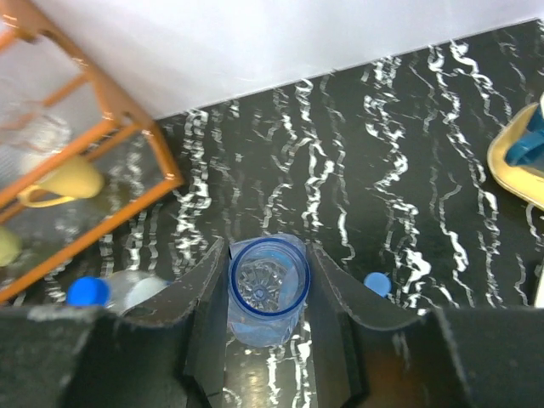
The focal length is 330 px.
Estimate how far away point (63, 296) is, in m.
0.586
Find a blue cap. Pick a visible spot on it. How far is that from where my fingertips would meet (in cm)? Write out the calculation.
Where the fingertips would meet: pixel (271, 251), depth ≈ 14.9 cm
Blue cap: pixel (89, 291), depth ≈ 28.8 cm
Ahead = object depth - fingertip depth = 28.8 - 14.9 = 13.9 cm
Right of the fingertips ≈ -16.0 cm
Down from the fingertips ≈ 5.3 cm
Total distance = √(ahead² + right² + down²) = √(13.9² + (-16.0)² + 5.3²) = 21.8 cm
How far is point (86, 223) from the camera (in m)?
0.627
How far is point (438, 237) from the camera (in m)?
0.443
